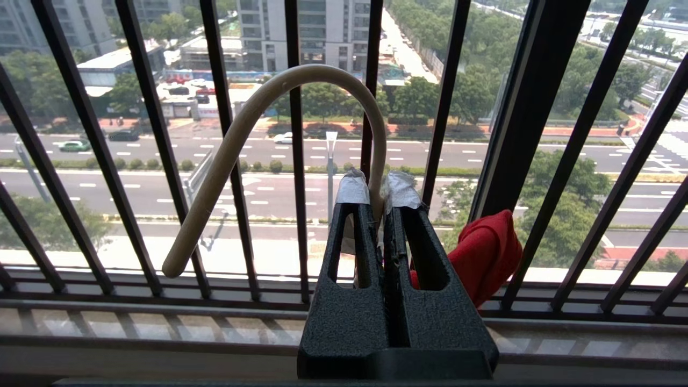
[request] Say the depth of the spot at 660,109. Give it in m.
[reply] 0.524 m, roughly.
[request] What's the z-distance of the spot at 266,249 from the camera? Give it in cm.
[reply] 71.2 cm from the camera.
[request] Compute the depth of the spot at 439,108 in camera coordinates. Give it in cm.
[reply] About 51.5 cm.
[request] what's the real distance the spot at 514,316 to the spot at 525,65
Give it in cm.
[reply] Straight line: 50.1 cm.
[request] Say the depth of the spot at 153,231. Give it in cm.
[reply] 69.1 cm from the camera.
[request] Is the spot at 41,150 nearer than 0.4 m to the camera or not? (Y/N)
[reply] N
